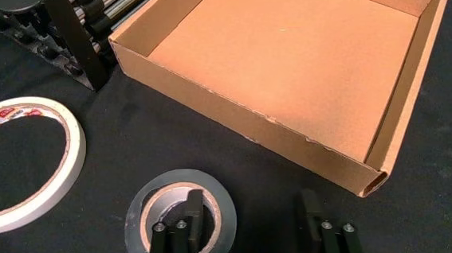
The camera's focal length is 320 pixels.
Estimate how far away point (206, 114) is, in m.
0.227
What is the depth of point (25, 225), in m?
0.185
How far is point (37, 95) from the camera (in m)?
0.239
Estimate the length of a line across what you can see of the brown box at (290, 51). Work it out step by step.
Actual size ~ 20.2 cm
Opposite edges: (145, 3), (417, 93)
Size in pixels = sqrt((417 - 145)**2 + (93 - 3)**2) = 287 px
